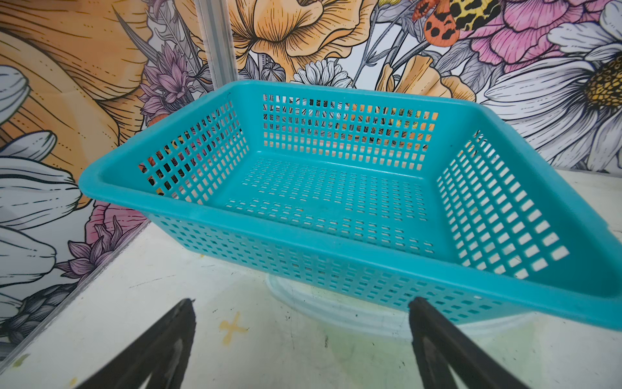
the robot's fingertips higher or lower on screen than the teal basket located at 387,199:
lower
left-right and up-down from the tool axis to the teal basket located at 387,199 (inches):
right by 4.6 and down by 2.2
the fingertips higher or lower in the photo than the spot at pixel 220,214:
lower
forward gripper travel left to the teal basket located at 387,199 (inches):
7.6
